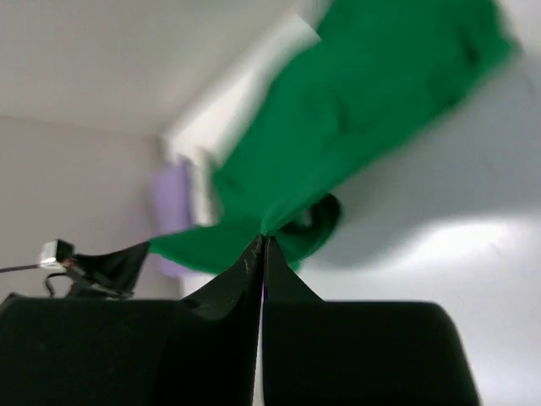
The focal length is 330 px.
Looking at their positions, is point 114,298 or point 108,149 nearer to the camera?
point 114,298

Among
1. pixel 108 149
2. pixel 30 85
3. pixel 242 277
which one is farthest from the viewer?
pixel 108 149

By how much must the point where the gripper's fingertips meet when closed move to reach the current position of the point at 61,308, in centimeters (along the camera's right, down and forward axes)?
(-1.7, -0.8, -11.5)

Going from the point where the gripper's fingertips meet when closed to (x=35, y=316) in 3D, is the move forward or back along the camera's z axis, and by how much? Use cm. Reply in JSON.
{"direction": "back", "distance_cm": 11.6}

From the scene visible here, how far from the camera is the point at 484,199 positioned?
39.2 centimetres

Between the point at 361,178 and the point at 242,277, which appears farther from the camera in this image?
the point at 361,178

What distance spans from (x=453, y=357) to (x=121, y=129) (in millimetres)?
985

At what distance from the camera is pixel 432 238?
433 mm

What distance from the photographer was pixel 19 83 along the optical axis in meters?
0.65

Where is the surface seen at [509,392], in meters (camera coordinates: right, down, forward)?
(0.255, 0.212, 0.362)

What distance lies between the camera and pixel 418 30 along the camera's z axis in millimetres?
427

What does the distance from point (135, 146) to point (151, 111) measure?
17.8 centimetres

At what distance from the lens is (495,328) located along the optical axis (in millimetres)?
375

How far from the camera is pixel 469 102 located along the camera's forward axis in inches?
16.17

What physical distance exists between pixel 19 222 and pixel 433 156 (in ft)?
2.73

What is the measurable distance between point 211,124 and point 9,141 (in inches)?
18.12

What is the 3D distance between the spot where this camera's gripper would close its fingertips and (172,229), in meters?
0.79

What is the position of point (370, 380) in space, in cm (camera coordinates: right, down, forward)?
(0.8, 1.6, 2.9)

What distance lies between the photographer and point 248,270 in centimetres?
10.3

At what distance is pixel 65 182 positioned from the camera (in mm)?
809

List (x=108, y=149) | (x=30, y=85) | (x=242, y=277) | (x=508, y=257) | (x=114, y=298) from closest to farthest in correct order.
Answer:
(x=242, y=277) < (x=508, y=257) < (x=114, y=298) < (x=30, y=85) < (x=108, y=149)

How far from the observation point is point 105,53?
0.61 meters

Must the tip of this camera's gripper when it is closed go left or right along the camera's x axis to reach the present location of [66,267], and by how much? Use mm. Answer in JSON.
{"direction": "left", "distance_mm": 326}

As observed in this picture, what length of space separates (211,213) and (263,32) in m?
0.40

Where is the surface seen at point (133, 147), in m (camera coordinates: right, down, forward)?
(-0.416, -0.153, 0.954)

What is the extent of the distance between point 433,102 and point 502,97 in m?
0.07

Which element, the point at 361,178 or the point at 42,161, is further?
the point at 42,161
